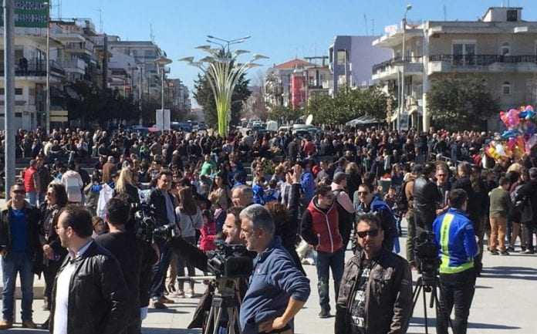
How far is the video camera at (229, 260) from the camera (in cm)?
584.0
